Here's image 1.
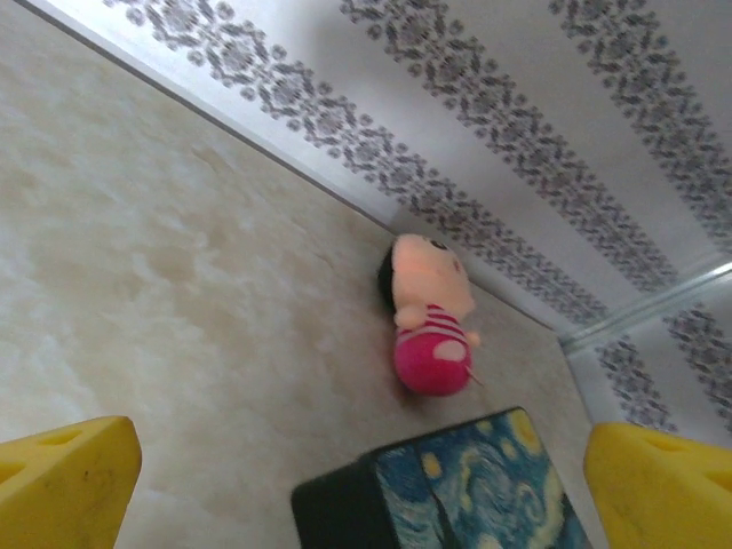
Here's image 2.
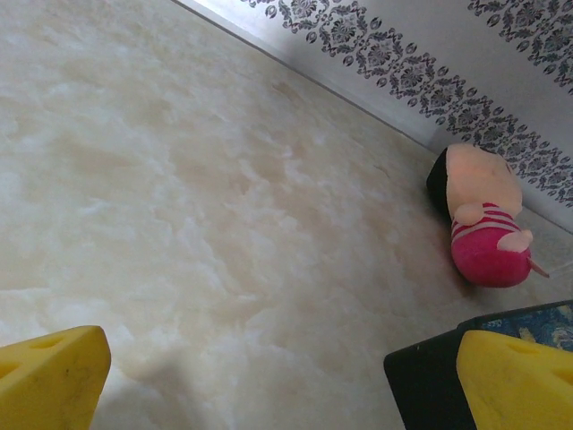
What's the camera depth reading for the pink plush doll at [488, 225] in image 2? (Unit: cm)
Maybe 38.0 cm.

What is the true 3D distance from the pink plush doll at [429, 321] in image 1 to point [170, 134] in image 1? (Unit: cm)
They're about 31.0 cm apart.

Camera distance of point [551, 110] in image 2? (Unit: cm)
About 51.9 cm from the camera.

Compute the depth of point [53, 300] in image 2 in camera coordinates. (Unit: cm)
The depth is 18.6 cm.

